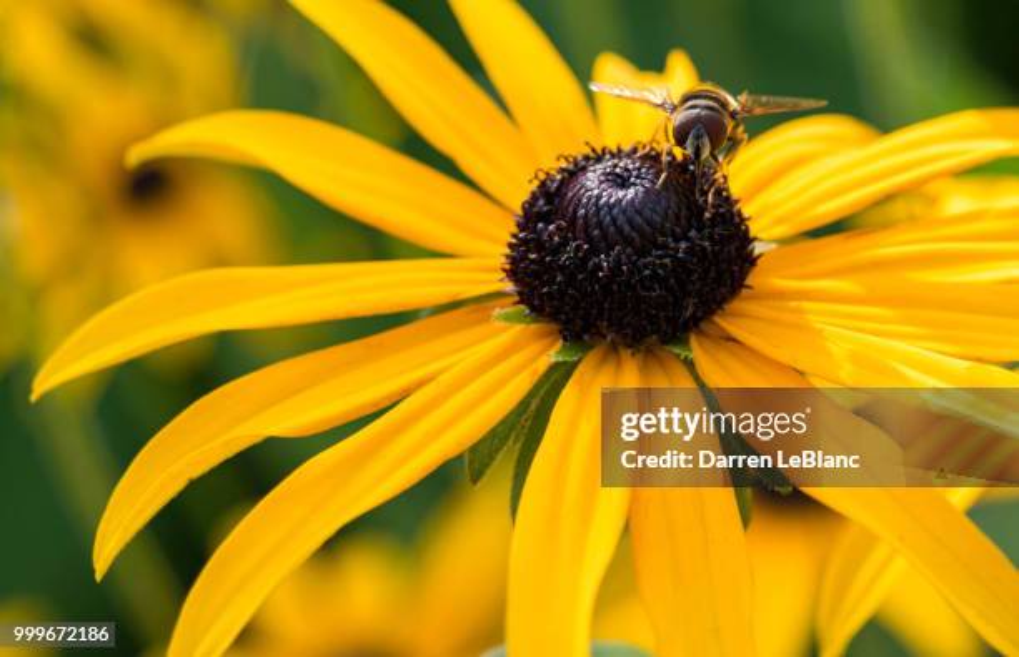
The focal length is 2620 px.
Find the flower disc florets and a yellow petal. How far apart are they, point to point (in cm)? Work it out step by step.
Flower disc florets: pixel (628, 246), depth ≈ 16.8 cm
Yellow petal: pixel (258, 306), depth ≈ 16.4 cm
Offset in the image plane ≈ 2.4 cm
Depth offset = 16.8 - 16.4 = 0.4 cm
Total distance = √(offset in the image plane² + depth offset²) = √(2.4² + 0.4²) = 2.4 cm
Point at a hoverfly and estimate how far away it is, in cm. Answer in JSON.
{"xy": [706, 117], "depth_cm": 16.7}
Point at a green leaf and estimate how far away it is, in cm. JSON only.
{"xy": [536, 431], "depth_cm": 15.9}
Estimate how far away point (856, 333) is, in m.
0.16
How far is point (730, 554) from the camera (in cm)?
14.6
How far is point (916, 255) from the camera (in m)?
0.17
